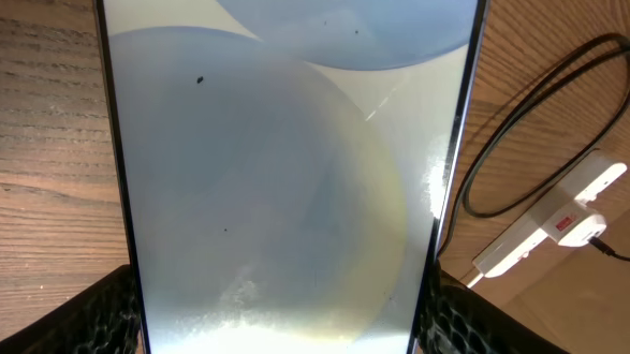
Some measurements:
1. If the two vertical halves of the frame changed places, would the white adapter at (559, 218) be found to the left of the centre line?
yes
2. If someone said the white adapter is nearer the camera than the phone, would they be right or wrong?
wrong
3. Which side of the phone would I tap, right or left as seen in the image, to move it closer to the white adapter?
left
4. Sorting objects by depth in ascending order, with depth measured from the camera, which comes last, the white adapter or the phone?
the white adapter
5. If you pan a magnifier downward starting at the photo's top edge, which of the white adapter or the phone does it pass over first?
the phone
